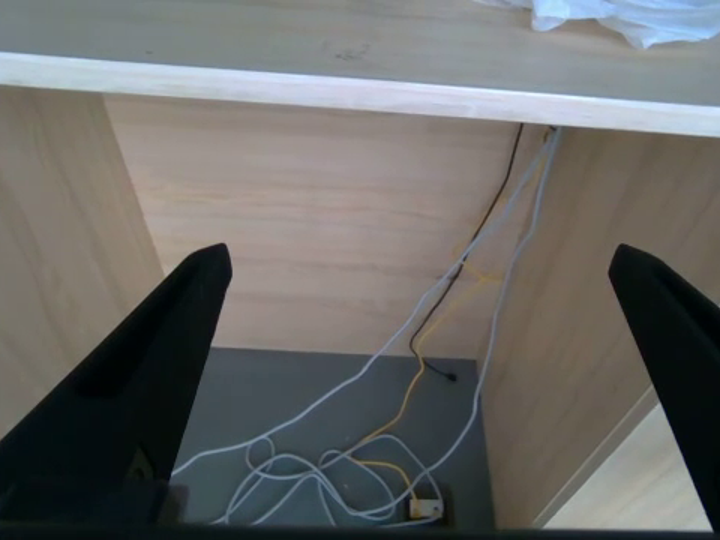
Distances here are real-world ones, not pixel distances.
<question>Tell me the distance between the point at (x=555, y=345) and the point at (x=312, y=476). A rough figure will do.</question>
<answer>Approx. 61 cm</answer>
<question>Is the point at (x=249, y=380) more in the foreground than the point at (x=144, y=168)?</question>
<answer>No</answer>
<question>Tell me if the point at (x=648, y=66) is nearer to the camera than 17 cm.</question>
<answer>No</answer>
